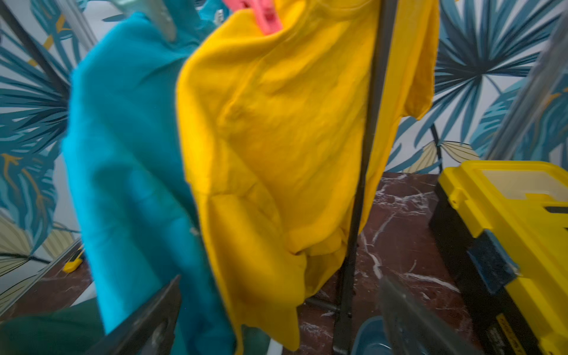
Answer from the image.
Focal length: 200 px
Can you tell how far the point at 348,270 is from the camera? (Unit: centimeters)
I'd estimate 40.6 cm.
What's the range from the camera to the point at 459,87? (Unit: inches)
It's about 19.6 in away.
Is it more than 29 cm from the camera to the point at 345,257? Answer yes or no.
Yes
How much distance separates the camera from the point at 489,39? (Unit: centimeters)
Looks like 43.6 cm.
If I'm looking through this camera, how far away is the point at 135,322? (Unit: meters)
0.068 m, roughly.
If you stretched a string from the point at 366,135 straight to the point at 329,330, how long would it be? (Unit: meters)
About 0.323 m apart.
